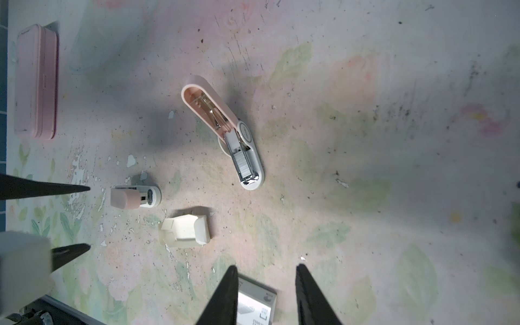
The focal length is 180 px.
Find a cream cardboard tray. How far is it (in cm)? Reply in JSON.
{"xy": [185, 230], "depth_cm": 23.7}
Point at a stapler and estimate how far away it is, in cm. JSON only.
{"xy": [206, 101], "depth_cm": 16.1}
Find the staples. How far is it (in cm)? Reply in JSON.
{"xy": [244, 160], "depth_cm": 18.7}
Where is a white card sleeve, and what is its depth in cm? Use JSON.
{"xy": [256, 304], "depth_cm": 18.1}
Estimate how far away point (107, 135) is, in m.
0.301
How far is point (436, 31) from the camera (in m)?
0.145
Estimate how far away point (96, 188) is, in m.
0.311
